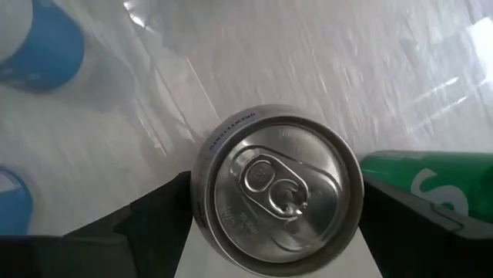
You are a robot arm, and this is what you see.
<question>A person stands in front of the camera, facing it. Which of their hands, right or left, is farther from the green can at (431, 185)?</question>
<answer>Right</answer>
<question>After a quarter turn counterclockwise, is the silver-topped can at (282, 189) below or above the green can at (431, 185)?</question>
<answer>Below</answer>
